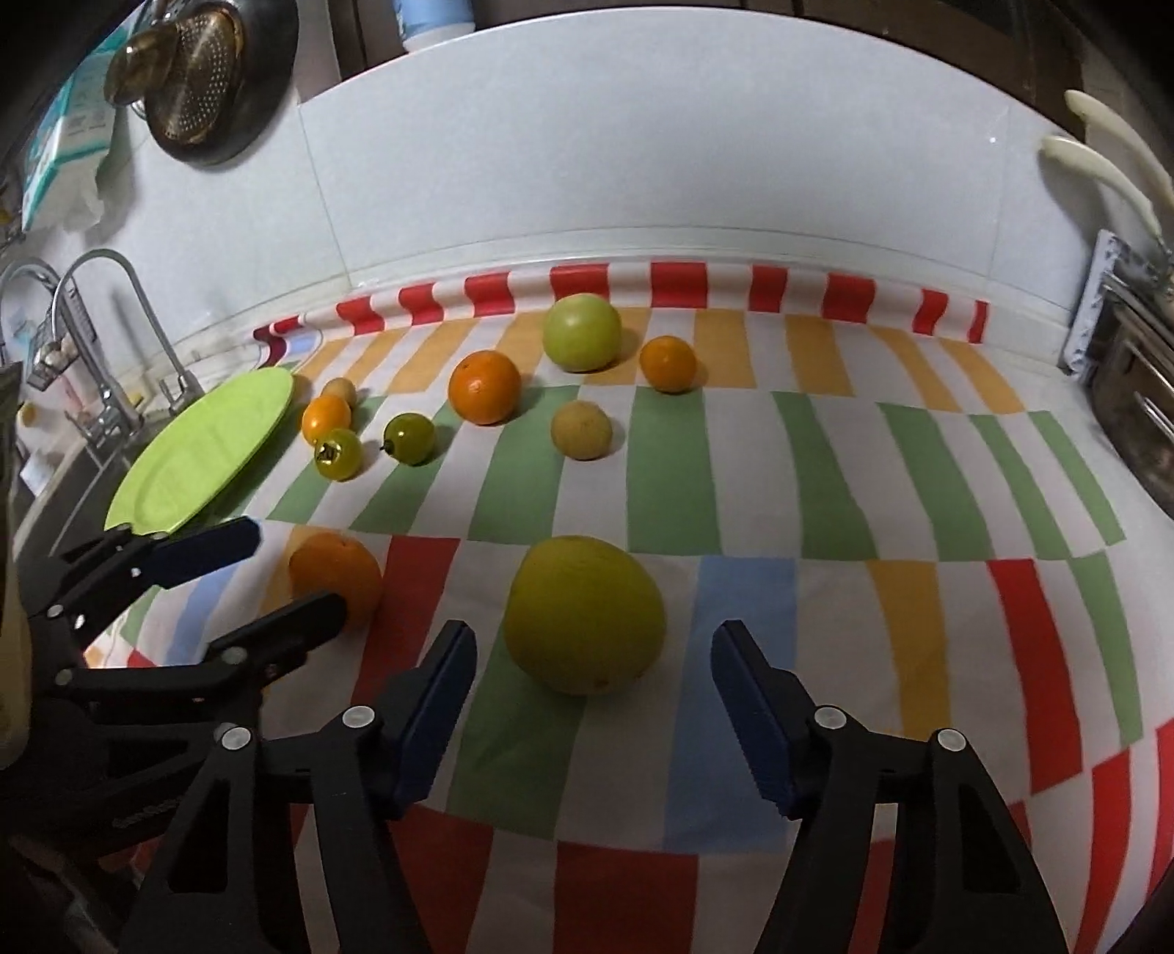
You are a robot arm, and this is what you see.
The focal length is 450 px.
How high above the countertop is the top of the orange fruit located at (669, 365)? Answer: 2.7 cm.
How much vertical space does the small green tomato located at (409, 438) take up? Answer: 2.3 cm.
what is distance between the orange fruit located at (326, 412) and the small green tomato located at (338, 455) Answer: 4.5 cm.
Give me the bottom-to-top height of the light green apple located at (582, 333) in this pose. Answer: 4.1 cm.
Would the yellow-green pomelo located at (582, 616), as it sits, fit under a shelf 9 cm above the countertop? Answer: Yes.
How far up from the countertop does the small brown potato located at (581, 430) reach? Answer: 2.2 cm.
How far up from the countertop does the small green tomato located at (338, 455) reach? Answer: 2.4 cm.
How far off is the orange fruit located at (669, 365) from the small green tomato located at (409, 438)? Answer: 14.1 cm.
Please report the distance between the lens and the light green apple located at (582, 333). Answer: 24.7 cm.
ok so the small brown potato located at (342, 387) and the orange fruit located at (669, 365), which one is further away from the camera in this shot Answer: The small brown potato.
